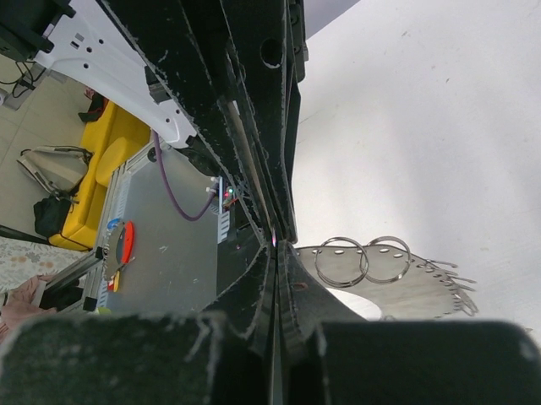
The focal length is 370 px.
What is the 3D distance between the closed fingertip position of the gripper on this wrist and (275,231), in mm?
8

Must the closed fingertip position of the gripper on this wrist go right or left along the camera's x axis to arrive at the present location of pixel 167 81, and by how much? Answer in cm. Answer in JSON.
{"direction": "left", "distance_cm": 3.8}

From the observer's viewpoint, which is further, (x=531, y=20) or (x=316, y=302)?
(x=531, y=20)

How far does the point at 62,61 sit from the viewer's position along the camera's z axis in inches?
16.48

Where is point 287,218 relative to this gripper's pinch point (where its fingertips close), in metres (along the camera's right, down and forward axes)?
(0.004, -0.013, 0.003)

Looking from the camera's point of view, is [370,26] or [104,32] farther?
[370,26]

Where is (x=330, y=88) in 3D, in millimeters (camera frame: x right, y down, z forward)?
(99, -187, 593)

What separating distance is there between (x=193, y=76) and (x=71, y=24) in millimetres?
381

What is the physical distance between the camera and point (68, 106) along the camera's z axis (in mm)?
3093

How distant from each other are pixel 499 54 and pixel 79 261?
3.073ft

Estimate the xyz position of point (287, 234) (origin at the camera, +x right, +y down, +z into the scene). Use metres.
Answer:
(0.007, 0.014, 0.155)

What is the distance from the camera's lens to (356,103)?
538mm

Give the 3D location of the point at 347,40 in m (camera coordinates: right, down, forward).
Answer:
(0.133, -0.277, 0.620)

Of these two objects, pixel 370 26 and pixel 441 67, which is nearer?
pixel 441 67

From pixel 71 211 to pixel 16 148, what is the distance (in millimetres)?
658

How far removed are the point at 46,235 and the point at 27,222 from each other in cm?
18.1

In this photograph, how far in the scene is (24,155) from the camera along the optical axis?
2.560 metres

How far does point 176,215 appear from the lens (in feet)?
2.410

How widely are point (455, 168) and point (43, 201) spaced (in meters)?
2.730

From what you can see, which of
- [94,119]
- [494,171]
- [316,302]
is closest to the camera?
[316,302]

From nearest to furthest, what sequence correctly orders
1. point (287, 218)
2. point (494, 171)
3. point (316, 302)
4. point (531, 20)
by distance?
point (316, 302), point (287, 218), point (494, 171), point (531, 20)

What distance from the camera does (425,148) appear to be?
428mm

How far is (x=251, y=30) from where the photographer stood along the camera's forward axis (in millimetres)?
117

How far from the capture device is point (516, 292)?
12.03 inches

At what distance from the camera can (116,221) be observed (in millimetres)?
898

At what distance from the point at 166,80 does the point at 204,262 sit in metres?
0.510

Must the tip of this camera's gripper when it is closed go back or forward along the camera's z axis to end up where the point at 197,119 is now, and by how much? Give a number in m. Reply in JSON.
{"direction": "back", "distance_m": 0.018}
